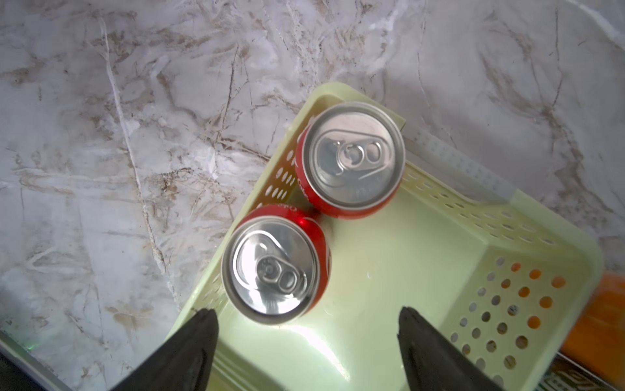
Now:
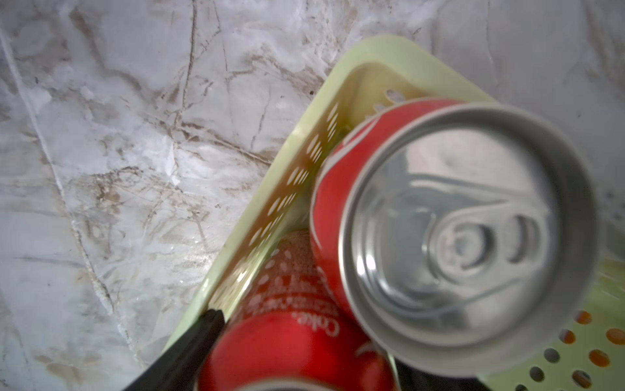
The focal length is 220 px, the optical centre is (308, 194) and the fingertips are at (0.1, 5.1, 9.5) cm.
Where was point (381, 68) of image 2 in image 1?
[332, 97]
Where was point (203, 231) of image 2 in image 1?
[231, 210]
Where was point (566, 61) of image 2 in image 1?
[474, 90]
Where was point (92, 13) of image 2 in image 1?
[170, 74]
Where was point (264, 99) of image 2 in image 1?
[275, 121]
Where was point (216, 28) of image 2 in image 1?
[246, 80]
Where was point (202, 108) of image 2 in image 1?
[234, 129]
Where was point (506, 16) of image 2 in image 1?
[431, 65]
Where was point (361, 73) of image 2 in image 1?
[323, 100]
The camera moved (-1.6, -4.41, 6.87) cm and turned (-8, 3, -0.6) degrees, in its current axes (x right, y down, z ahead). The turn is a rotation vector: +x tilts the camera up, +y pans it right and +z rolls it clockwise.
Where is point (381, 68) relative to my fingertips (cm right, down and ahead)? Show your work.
Same point in image 1: (332, 97)
Lens distortion: small
Without the rotation = (332, 97) rotated by (8, -3, 0.6) degrees = (323, 58)
Shift in x = 323 − 381 = -58 px
Pixels from centre = 323 − 308 = 15 px
Depth = (focal length × move right − pixels from centre × move ahead) / shift = (220 × (-1.6) − 15 × 6.87) / (-58) = (-352 − 103.05) / (-58) = -455.05 / (-58) = 7.8 cm
Right of the camera ≈ 2.6 cm
Down from the camera ≈ -4.2 cm
Offset = (right, down, depth) − fingertips = (2.6, -4.2, 7.8) − (0.1, 5.1, 9.5) = (2.5, -9.3, -1.7) cm
If I closed now, would that point be between the fingertips? no
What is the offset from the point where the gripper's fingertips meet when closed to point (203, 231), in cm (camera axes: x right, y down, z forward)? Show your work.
Same point in image 1: (231, 210)
Lens distortion: small
Without the rotation = (231, 210) rotated by (8, -3, 0.6) degrees = (218, 178)
Shift in y = 178 − 231 = -53 px
Pixels from centre = 178 − 194 = -16 px
Depth = (focal length × move down − pixels from centre × move ahead) / shift = (220 × (-4.41) − (-16) × 6.87) / (-53) = (-970.2 − (-109.92)) / (-53) = -860.28 / (-53) = 16.2 cm
Right of the camera ≈ -7.7 cm
Down from the camera ≈ 2.5 cm
Offset = (right, down, depth) − fingertips = (-7.7, 2.5, 16.2) − (0.1, 5.1, 9.5) = (-7.8, -2.6, 6.7) cm
If I closed now, would that point be between the fingertips? no
